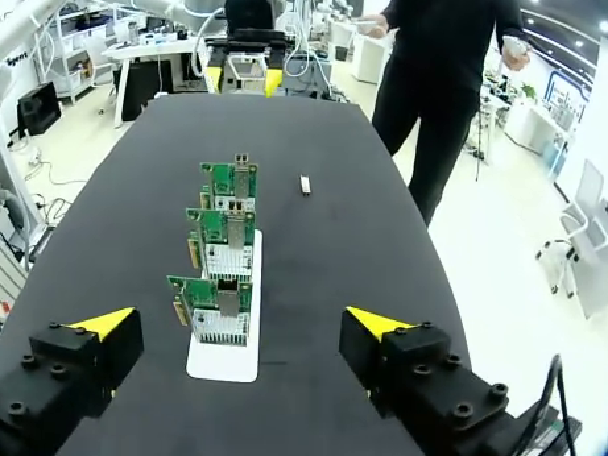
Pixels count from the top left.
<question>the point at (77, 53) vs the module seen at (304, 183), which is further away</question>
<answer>the point at (77, 53)</answer>
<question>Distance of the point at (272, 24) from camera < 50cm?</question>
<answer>yes</answer>
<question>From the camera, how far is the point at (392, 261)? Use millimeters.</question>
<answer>421mm</answer>
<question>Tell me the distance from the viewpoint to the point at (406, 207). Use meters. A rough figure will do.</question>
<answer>0.52m</answer>
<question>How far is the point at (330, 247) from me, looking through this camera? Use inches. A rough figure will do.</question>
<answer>17in</answer>
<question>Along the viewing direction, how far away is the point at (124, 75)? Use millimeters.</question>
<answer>1867mm</answer>
